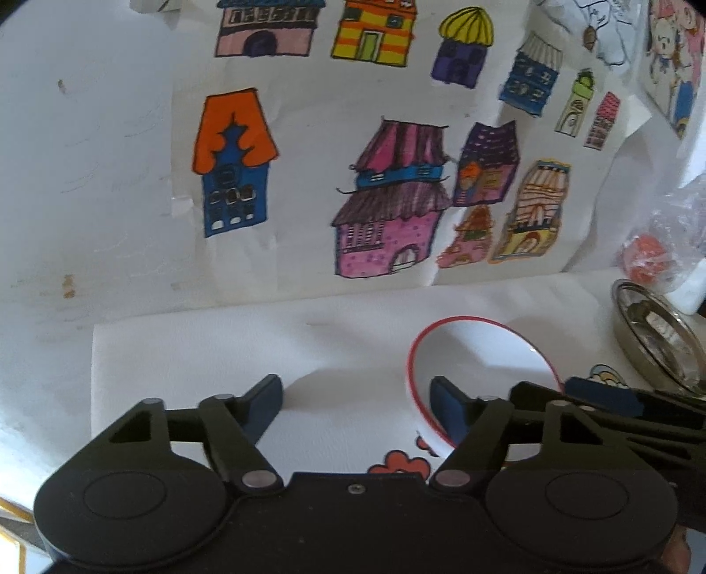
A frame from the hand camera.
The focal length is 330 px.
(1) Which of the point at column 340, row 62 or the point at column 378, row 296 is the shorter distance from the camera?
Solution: the point at column 340, row 62
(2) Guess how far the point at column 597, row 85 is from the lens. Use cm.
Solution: approx. 17.4 centimeters
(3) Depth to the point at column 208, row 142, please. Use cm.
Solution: approx. 13.8 centimeters
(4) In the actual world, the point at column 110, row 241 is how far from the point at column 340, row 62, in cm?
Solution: approx. 15.7 centimeters
